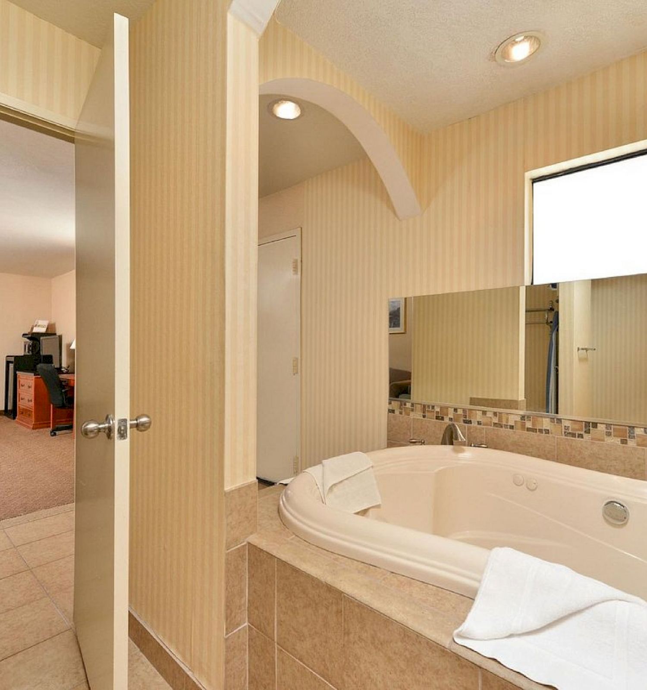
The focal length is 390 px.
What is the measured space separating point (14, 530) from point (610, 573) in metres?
3.11

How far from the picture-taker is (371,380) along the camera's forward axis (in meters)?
2.47

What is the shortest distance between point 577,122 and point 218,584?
7.49 ft

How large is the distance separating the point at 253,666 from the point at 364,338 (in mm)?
1747

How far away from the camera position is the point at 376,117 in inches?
73.4

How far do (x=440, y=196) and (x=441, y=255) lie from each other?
12.8 inches

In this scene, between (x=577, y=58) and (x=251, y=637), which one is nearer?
(x=251, y=637)

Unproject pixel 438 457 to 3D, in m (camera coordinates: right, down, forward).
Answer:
(0.55, 0.54, 1.88)

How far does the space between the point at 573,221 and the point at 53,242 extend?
5.19 m

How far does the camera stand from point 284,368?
3.04 meters

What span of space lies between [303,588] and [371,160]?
1.95 m

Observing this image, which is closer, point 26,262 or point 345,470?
point 345,470

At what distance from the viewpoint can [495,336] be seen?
203cm

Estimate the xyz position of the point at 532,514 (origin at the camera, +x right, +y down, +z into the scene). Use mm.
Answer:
(876, 712, 1650)

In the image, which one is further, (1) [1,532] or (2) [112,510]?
(1) [1,532]

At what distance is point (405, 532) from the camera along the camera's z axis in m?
1.04

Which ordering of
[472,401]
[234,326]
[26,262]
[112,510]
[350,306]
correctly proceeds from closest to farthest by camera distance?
[112,510]
[234,326]
[472,401]
[350,306]
[26,262]

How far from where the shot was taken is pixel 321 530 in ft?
3.71

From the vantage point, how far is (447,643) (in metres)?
0.75

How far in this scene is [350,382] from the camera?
2592 millimetres

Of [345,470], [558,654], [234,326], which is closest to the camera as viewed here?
[558,654]

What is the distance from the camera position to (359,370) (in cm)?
254

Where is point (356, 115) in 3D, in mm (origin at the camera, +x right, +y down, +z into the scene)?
(153, -1066, 1830)
